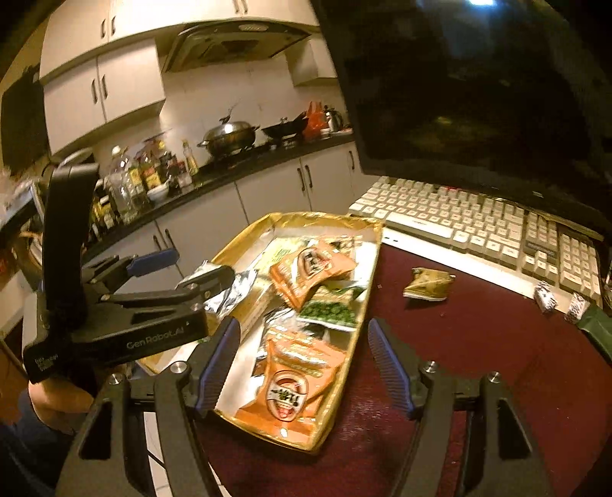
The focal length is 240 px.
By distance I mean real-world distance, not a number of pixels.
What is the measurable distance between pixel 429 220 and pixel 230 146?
44.83 inches

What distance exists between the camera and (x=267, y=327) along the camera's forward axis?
21.1 centimetres

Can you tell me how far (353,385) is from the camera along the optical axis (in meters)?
0.169

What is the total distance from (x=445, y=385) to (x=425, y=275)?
0.181 m

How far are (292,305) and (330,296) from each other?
0.040m

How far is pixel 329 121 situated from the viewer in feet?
5.128

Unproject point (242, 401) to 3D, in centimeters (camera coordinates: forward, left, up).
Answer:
(17.1, 5.4, -12.4)

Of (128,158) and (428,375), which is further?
(128,158)

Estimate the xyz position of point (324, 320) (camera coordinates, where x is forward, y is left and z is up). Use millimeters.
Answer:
(198, -17, -54)

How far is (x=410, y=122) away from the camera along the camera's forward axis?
32.7cm

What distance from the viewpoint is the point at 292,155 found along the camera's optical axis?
1124 mm

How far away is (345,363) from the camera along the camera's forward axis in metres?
0.154

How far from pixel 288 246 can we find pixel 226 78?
153.8cm

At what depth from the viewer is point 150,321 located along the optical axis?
0.098m

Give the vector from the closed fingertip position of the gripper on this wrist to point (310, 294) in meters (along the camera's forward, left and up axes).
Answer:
(0.093, -0.004, 0.002)

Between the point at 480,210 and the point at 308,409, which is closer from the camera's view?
the point at 308,409

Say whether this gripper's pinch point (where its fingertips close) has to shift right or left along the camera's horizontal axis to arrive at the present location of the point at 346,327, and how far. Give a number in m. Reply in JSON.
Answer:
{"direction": "right", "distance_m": 0.033}

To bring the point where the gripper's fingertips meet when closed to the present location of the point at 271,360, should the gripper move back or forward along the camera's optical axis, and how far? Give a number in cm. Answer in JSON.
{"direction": "forward", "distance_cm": 4.0}

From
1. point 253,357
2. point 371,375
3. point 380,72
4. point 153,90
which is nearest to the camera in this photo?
point 371,375

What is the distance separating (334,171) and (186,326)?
1366 millimetres

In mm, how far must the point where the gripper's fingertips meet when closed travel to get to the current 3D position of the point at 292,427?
88

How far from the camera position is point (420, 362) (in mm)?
75

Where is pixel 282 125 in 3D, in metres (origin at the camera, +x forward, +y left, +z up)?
(1.273, 0.137, 0.807)

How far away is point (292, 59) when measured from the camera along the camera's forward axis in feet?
4.408

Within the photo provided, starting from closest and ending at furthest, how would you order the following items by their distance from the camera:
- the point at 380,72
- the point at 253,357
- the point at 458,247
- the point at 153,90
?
the point at 253,357 → the point at 458,247 → the point at 380,72 → the point at 153,90

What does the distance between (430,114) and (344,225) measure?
0.789 feet
